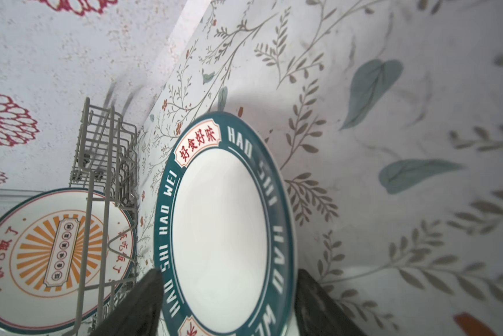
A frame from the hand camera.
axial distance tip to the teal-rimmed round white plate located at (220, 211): 6 cm
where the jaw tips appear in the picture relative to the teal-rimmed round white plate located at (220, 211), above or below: below
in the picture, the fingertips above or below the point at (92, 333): above
